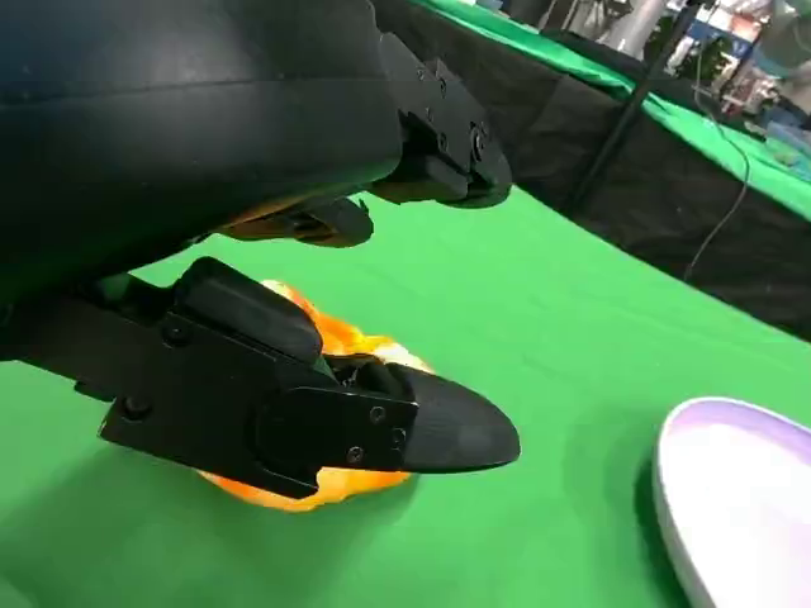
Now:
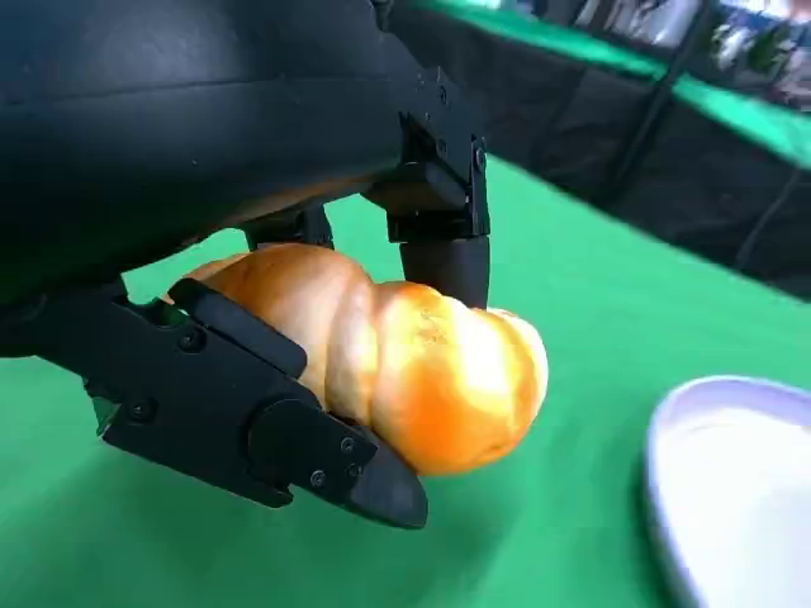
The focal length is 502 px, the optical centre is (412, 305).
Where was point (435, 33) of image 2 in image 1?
[415, 26]
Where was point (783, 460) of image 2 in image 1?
[751, 471]
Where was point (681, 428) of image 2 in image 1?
[671, 445]
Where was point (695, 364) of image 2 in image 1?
[672, 380]
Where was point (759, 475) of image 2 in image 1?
[733, 486]
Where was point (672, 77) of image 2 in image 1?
[641, 94]
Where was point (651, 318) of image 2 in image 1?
[633, 335]
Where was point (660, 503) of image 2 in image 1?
[667, 517]
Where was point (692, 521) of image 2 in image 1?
[685, 529]
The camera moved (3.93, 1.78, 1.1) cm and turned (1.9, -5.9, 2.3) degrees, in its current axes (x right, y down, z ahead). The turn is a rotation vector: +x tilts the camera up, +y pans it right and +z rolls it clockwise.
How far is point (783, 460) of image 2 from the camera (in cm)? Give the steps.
Same point in image 1: (751, 471)
Lens distortion: small
With the camera's turn undone = (751, 471) rotated by (-1.9, 5.9, -2.3) degrees = (845, 488)
Shift in x = 845 − 783 = 62 px
Pixels from centre = 845 − 412 = 433 px
Depth = (focal length × move right − pixels from centre × move ahead) ÷ shift = (502 × 3.93 − 433 × 1.1) ÷ 62 = (1972.86 − 476.3) ÷ 62 = 1496.56 ÷ 62 = 24.1 cm
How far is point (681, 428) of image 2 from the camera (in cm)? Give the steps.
Same point in image 1: (671, 445)
Lens distortion: small
With the camera's turn undone = (671, 445) rotated by (-1.9, 5.9, -2.3) degrees = (750, 460)
Shift in x = 750 − 681 = 69 px
Pixels from centre = 750 − 412 = 338 px
Depth = (focal length × move right − pixels from centre × move ahead) ÷ shift = (502 × 3.93 − 338 × 1.1) ÷ 69 = (1972.86 − 371.8) ÷ 69 = 1601.06 ÷ 69 = 23.2 cm
